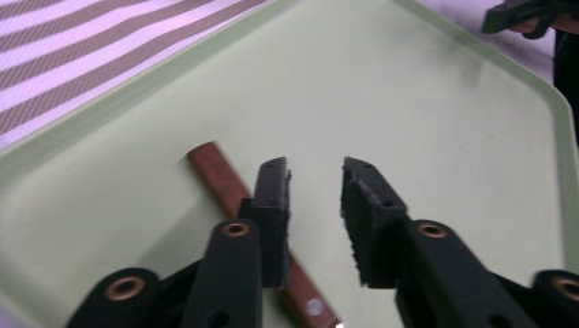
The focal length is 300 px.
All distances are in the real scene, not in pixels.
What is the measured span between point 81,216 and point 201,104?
81 mm

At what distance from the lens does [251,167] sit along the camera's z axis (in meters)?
0.157

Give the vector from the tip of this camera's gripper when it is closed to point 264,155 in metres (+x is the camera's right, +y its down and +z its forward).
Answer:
(-0.024, -0.012, 0.050)

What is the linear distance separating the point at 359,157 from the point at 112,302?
154 mm

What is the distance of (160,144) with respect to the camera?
14.9 centimetres

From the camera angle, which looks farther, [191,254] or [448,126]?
[448,126]

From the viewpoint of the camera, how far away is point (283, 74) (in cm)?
20.3

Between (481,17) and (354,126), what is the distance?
30.9 cm

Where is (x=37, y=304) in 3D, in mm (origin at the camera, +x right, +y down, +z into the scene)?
(-87, 48, 102)

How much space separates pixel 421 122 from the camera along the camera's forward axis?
0.724ft

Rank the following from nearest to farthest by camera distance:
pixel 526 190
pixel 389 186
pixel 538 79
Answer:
pixel 389 186
pixel 526 190
pixel 538 79

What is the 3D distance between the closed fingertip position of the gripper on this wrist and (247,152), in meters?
0.059

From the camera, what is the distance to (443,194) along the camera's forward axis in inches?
7.38

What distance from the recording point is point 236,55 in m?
0.200

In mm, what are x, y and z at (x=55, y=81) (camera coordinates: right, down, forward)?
(-123, -43, 154)

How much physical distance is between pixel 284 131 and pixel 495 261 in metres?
0.144

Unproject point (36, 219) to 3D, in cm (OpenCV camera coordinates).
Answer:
(-10.0, 2.2, 11.6)

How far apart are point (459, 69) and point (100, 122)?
0.297m

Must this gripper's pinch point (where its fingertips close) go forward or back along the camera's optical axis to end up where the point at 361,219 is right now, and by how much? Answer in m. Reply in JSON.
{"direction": "back", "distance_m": 0.029}

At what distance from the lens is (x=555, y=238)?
19.6 centimetres

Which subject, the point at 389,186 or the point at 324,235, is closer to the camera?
the point at 389,186

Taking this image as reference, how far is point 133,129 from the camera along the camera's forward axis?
148 mm

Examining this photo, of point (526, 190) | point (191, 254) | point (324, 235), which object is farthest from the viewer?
point (526, 190)

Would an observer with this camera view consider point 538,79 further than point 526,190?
Yes

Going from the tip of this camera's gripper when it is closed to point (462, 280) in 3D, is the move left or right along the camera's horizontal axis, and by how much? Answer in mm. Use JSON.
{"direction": "right", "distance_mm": 21}

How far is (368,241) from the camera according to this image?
7.9 centimetres

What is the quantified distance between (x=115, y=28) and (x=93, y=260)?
0.479 feet
